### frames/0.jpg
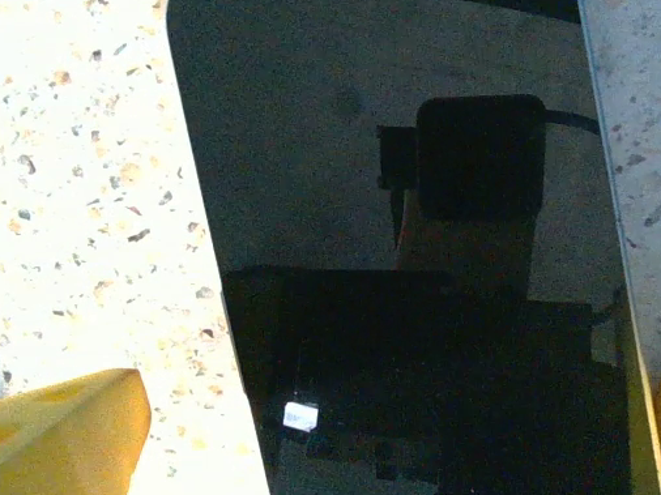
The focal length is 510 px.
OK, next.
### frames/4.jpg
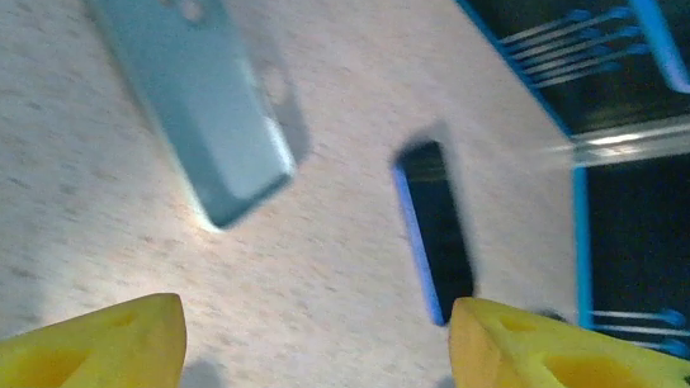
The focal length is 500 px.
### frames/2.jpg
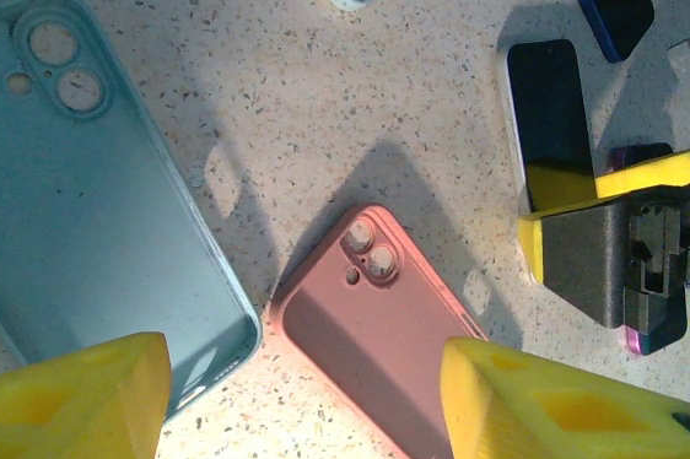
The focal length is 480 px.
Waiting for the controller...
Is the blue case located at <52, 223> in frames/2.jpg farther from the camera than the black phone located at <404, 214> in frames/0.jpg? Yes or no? yes
